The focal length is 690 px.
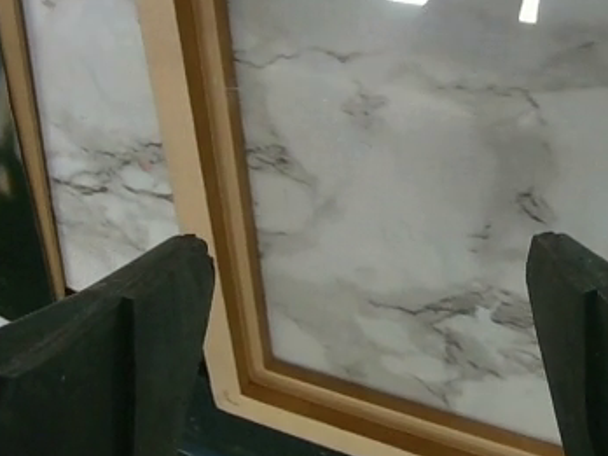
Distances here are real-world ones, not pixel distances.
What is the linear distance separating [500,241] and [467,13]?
0.08m

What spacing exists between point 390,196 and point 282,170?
0.136 feet

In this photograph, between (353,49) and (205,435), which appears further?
(205,435)

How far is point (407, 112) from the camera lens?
0.688ft

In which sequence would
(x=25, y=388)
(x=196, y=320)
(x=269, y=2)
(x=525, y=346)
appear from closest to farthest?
(x=25, y=388) → (x=196, y=320) → (x=269, y=2) → (x=525, y=346)

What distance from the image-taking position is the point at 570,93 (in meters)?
0.18

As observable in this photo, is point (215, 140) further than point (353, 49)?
Yes

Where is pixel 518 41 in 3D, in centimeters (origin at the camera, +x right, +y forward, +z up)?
(5.9, 18.0, 5.1)

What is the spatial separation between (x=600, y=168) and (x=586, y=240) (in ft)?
0.09

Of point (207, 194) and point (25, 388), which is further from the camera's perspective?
point (207, 194)

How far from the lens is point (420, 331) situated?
0.852 ft

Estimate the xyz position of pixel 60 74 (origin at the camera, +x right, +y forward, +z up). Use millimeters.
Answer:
(-93, 275, 60)

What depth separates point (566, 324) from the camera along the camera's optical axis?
0.12 meters

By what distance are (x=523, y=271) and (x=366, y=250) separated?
0.06m

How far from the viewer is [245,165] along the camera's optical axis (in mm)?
253

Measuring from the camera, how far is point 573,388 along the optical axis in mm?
117

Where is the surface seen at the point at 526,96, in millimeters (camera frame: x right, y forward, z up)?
(63, 187, 37)

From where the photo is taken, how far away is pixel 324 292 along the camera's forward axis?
0.27 metres

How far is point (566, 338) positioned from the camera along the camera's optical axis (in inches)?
4.71

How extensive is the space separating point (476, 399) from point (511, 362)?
27 millimetres

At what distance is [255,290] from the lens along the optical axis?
283mm

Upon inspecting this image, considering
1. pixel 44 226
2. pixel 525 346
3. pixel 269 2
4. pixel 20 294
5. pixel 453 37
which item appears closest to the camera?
pixel 453 37

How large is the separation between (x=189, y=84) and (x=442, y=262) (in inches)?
4.07
